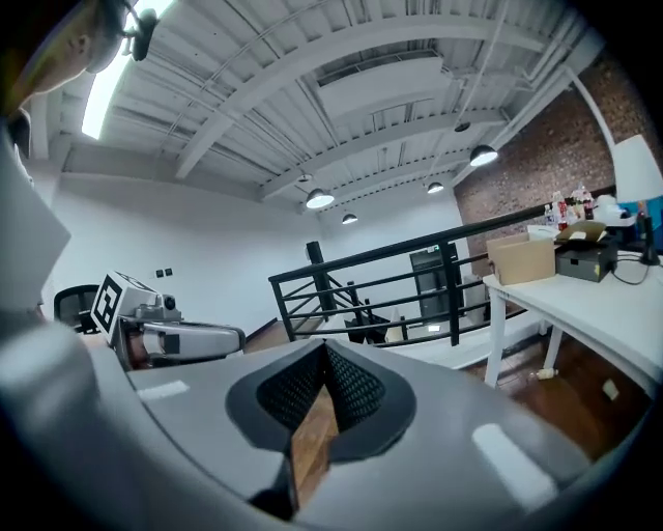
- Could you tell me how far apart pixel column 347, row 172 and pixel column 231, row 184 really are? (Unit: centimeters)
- It comes to 282 cm.
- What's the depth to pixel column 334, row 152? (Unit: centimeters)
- Close to 267 cm.
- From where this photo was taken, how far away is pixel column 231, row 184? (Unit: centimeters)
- The camera is 264 cm from pixel column 231, row 184.
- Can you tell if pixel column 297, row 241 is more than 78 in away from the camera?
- yes
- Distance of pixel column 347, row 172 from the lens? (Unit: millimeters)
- Maybe 3800 mm.
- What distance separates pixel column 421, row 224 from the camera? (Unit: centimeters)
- About 550 cm.
